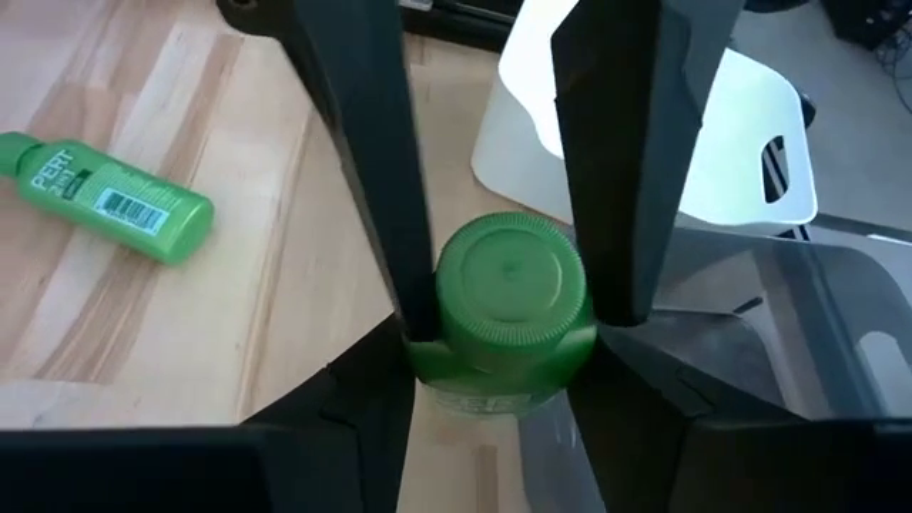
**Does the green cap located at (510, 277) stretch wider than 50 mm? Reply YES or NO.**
NO

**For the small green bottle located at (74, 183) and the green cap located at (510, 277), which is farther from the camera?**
the small green bottle

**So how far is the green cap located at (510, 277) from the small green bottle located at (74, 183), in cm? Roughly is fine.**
23 cm

